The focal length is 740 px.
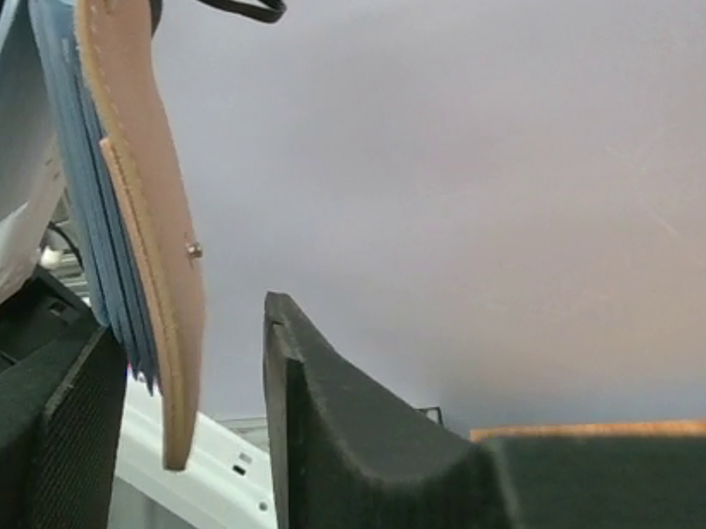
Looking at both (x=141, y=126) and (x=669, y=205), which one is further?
(x=669, y=205)

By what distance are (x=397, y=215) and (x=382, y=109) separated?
0.10 metres

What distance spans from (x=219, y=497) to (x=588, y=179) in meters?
0.42

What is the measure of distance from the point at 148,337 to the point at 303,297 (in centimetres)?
64.4

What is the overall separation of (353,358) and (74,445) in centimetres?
69.5

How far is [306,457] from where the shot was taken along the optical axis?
85 millimetres

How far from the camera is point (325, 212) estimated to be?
2.351ft

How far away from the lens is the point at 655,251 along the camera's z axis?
27.47 inches

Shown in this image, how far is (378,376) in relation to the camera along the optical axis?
792mm

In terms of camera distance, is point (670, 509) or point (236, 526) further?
point (236, 526)

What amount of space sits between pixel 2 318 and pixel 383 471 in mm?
460

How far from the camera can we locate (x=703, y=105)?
2.097 ft

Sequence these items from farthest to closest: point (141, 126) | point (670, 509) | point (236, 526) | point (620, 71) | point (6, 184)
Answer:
point (620, 71), point (236, 526), point (6, 184), point (141, 126), point (670, 509)

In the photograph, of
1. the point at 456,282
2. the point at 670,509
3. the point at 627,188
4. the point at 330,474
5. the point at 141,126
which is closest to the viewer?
the point at 670,509

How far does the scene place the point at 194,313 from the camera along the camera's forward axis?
0.397 feet

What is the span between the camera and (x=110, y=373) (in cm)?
12.3

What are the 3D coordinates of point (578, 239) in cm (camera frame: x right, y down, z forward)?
(19.6, -2.4, 70.1)

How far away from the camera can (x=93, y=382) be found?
0.11 meters

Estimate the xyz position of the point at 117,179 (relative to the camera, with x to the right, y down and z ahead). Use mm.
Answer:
(-36, -13, 107)

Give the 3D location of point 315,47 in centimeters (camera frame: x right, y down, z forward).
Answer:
(-3.4, -19.3, 64.8)

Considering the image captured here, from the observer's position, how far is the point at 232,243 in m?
0.74

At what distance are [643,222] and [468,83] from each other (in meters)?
0.20

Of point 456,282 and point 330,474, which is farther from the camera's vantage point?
point 456,282
